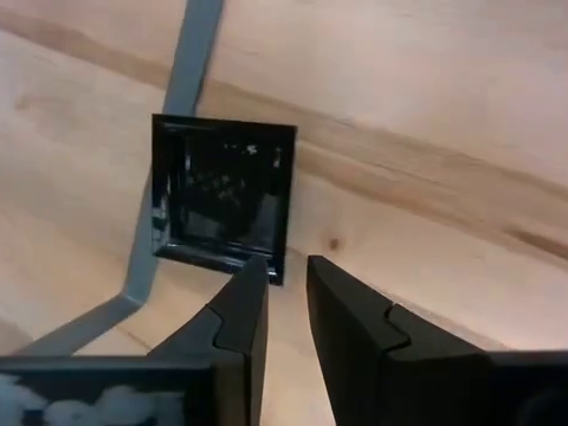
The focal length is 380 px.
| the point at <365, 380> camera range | 7cm |
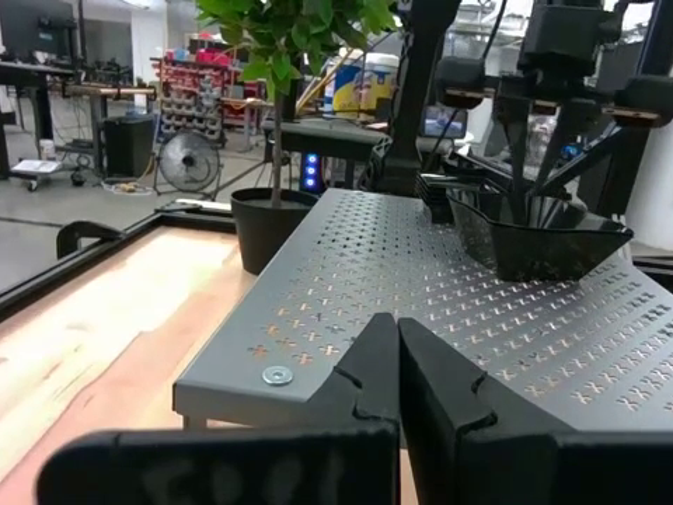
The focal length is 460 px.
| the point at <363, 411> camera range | 6cm |
